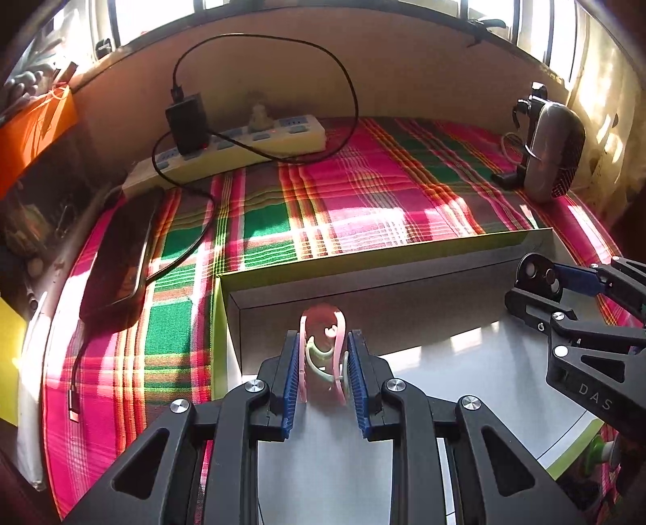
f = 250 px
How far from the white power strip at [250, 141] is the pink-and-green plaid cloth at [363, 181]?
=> 134 mm
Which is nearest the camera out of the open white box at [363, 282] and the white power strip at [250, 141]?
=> the open white box
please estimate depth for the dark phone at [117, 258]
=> 160 mm
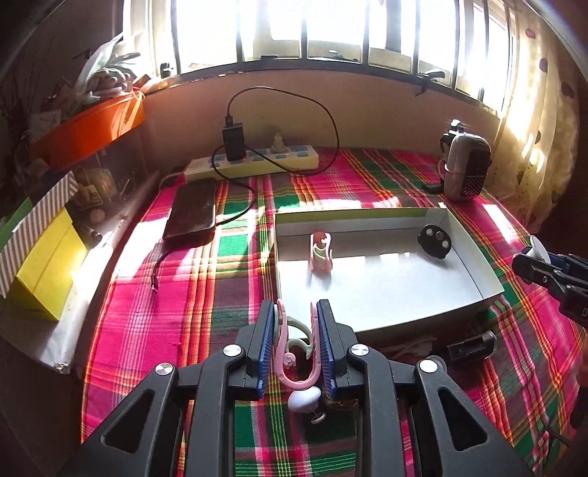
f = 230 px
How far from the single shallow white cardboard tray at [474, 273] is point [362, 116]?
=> 423 mm
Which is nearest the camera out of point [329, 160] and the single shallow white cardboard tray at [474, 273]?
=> the single shallow white cardboard tray at [474, 273]
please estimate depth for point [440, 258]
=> 235 mm
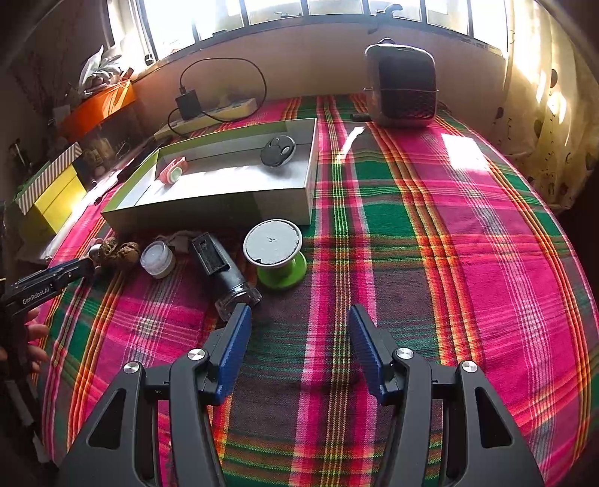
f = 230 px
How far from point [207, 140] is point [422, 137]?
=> 299 mm
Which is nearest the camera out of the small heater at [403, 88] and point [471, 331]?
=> point [471, 331]
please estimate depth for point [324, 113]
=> 357 mm
